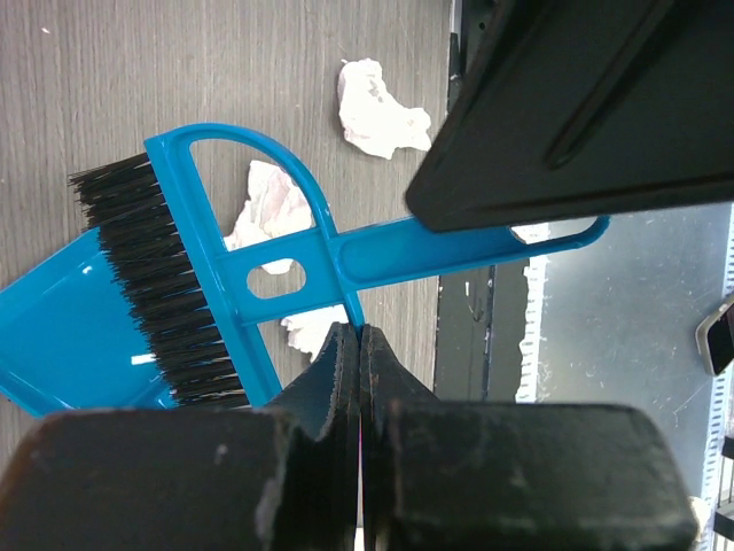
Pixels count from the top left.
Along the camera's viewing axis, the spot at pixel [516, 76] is 9 centimeters out.
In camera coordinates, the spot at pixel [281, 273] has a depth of 34 centimeters.
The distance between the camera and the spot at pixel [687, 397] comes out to 60 centimeters.
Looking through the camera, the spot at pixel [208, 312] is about 15 centimeters away.
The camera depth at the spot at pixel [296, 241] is 14 centimeters.
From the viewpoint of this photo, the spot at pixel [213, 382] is 16 centimeters away.
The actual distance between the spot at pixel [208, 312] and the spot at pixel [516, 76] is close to 12 centimeters.
